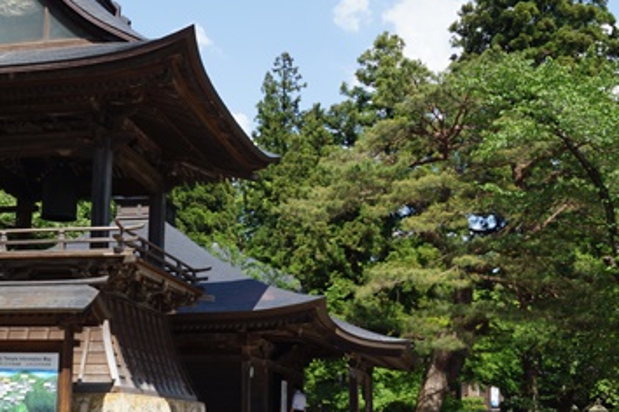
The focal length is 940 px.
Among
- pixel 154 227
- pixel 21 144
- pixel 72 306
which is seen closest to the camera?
pixel 72 306

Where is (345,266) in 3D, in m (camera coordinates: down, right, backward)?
(2.20, 1.29, -34.14)

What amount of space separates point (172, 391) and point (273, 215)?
20.8 metres

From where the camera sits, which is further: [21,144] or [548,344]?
[548,344]

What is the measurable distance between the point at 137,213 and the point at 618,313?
40.7 ft

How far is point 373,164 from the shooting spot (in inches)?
1059

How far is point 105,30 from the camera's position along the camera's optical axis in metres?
16.1

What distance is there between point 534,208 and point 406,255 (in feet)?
29.0

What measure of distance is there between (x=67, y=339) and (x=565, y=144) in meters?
13.6

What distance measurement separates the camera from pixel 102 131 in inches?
625

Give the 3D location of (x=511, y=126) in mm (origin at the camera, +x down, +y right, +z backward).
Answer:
(-1825, 4667, -22289)

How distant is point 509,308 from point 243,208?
68.4 ft

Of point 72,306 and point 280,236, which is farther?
point 280,236

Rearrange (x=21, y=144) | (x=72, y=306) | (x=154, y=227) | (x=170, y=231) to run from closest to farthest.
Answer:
1. (x=72, y=306)
2. (x=21, y=144)
3. (x=154, y=227)
4. (x=170, y=231)

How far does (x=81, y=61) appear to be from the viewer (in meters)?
14.6

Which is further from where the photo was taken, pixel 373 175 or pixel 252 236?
pixel 252 236

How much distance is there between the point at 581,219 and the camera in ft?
81.8

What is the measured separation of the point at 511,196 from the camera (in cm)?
2420

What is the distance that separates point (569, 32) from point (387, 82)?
26.9 feet

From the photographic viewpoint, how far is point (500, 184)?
27.0 metres

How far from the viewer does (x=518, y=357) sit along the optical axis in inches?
1429

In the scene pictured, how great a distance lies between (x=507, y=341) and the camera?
29477mm

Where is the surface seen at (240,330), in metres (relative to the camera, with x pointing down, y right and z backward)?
(2.67, -1.47, -19.86)
